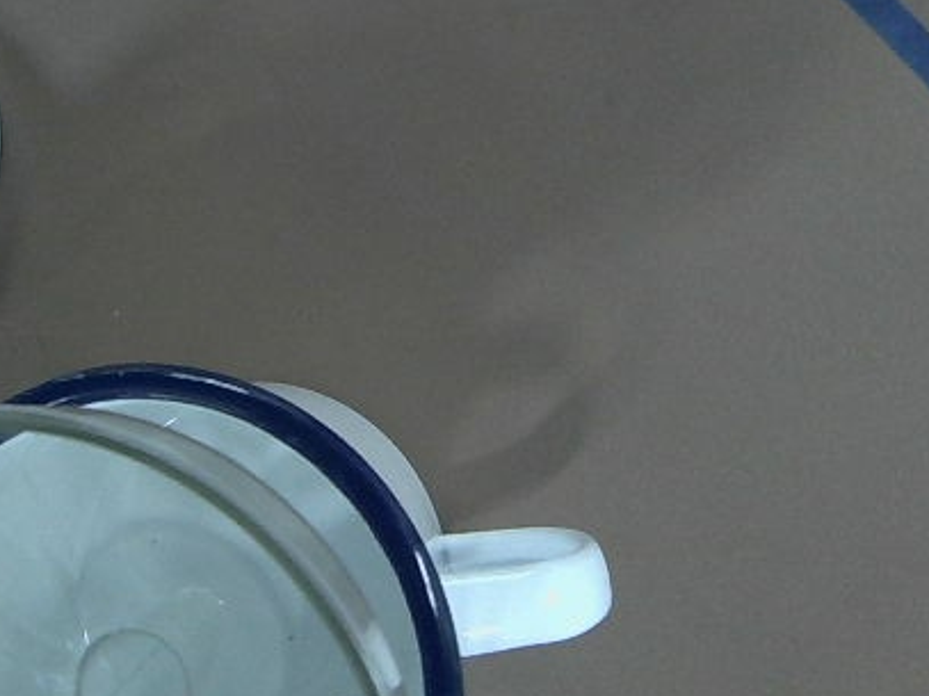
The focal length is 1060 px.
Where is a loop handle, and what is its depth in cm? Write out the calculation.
Pixel: (523, 585)
Edge pixels: (515, 531), (534, 646)
Apparent size = √((534 - 515)² + (646 - 531)²) = 117 px
Real size ≈ 2.4 cm
Distance from the camera = focal length · real size / apparent size = 1060 · 2.4 / 117 = 21.7 cm
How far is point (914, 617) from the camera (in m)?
0.249
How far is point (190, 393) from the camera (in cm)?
18.6
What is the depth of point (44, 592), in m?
0.192
